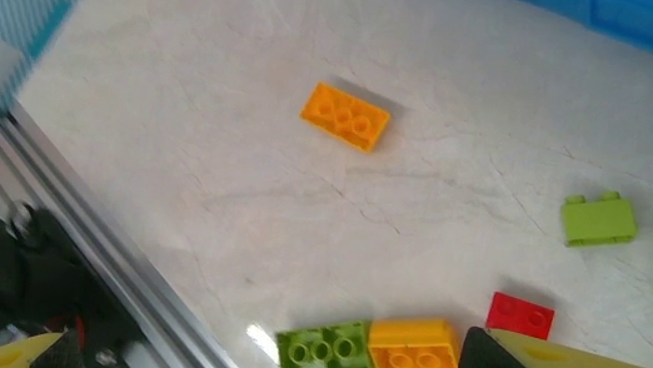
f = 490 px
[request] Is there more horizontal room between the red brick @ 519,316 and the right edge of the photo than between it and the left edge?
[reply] no
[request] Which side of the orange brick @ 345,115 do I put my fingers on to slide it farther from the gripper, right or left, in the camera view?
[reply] left
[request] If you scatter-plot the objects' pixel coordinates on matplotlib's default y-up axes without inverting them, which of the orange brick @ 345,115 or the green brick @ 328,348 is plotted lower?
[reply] the orange brick
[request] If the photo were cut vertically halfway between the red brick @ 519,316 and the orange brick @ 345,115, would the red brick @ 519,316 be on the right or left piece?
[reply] right
